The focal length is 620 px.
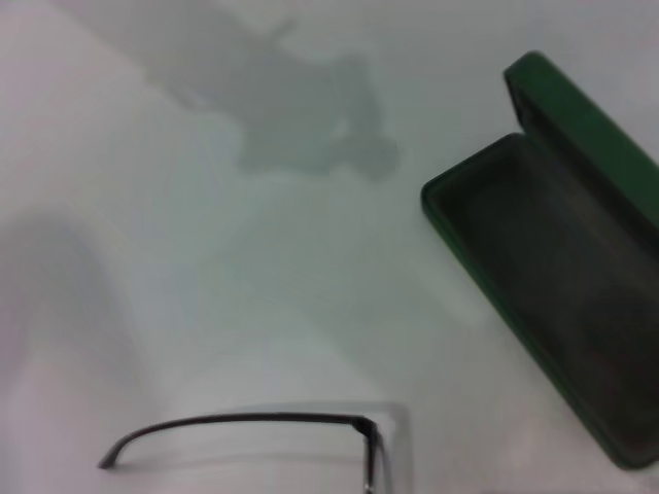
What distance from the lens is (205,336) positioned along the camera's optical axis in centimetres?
32.5

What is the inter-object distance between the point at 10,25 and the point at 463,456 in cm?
41.8

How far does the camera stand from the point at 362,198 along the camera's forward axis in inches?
13.60

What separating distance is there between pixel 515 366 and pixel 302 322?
0.106 metres

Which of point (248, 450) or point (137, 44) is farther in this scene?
point (137, 44)

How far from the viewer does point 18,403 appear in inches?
12.92

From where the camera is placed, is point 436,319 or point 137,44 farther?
point 137,44

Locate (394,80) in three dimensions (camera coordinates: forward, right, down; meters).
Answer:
(0.381, 0.036, -0.102)

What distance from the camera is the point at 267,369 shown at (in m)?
0.313

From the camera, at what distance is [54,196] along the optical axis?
37.6 cm

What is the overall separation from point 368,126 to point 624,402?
0.200 metres

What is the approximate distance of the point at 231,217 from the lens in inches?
13.82

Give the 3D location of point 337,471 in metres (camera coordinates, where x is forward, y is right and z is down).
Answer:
(0.291, 0.000, 0.104)

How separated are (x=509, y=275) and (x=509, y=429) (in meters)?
0.072

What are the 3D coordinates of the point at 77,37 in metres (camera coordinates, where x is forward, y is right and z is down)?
(0.433, -0.178, -0.145)

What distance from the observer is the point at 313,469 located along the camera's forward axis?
29.3 cm

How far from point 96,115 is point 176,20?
0.088 metres

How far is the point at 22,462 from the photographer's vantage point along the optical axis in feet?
1.037

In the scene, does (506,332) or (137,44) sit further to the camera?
(137,44)

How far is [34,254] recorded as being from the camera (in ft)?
1.186

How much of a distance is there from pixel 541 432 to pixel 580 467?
2.1 cm
